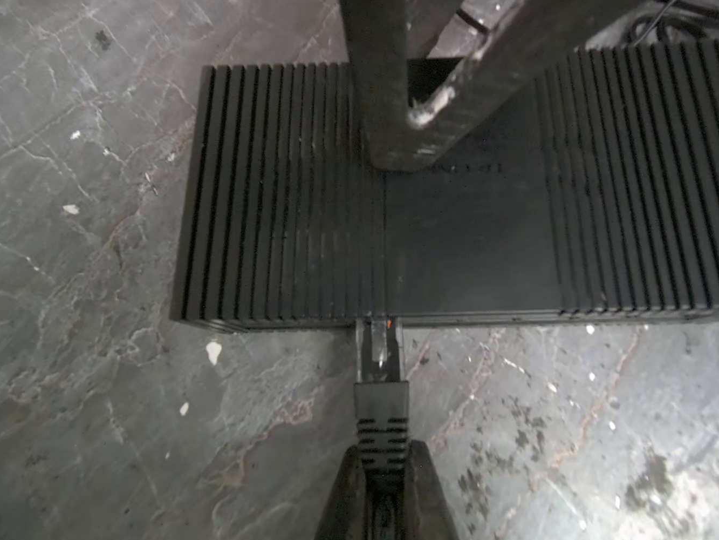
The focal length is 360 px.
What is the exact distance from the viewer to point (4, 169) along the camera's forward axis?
0.447 ft

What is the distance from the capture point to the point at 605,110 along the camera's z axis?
0.313 feet

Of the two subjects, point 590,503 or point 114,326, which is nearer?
point 590,503

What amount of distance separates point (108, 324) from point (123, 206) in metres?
0.037

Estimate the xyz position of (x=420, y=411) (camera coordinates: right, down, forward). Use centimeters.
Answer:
(1.8, 3.7, 10.3)

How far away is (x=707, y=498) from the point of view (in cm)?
9.0

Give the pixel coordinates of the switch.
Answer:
(479, 218)

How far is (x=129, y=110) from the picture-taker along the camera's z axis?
13.7cm

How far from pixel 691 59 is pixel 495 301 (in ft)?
0.293

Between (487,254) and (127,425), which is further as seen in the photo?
(127,425)

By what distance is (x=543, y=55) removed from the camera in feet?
0.208

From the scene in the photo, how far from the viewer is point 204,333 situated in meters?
0.115

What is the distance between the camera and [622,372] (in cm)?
9.9

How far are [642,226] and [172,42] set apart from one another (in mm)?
168

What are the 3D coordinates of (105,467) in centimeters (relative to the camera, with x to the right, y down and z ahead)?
(-7.1, 5.2, 10.9)

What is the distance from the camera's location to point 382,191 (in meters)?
0.096

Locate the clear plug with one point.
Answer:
(377, 348)

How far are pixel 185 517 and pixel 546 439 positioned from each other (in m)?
0.101
